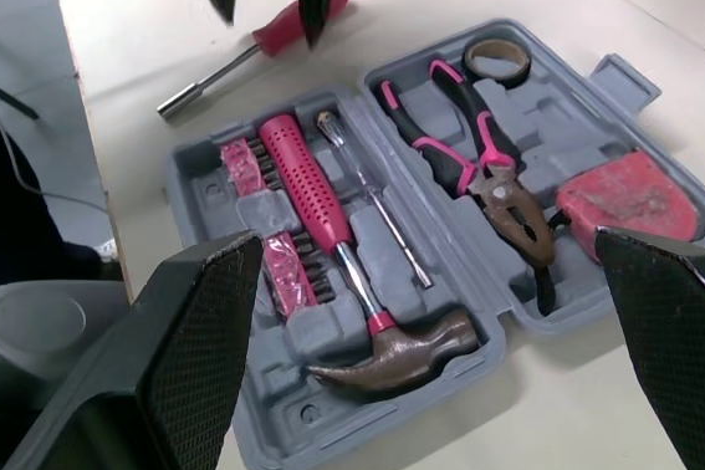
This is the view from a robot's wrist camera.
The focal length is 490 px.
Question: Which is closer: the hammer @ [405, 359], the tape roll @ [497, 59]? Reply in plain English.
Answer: It's the hammer.

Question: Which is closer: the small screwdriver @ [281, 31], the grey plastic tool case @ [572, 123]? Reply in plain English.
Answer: It's the grey plastic tool case.

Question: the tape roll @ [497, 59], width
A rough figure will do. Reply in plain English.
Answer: Around 4 centimeters across.

